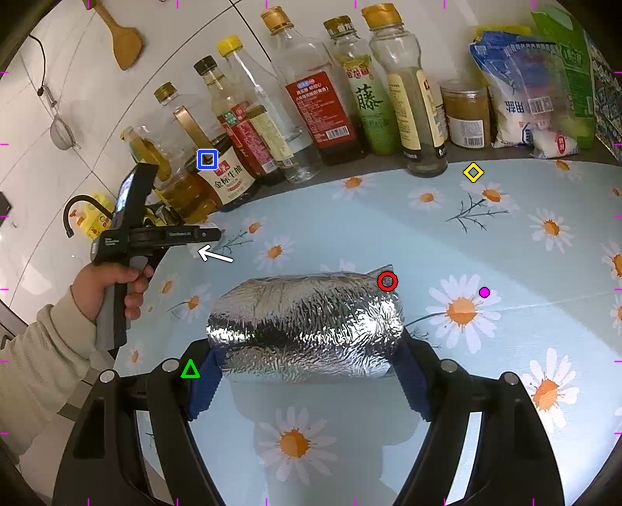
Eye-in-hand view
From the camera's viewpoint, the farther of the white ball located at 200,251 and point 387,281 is the white ball located at 200,251.
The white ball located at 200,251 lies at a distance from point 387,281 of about 27.7 cm.
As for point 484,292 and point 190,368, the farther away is point 484,292.
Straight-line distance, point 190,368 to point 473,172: 30.4 cm.
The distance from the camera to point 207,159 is 32.8 cm.
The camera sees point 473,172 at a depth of 21.2 cm.
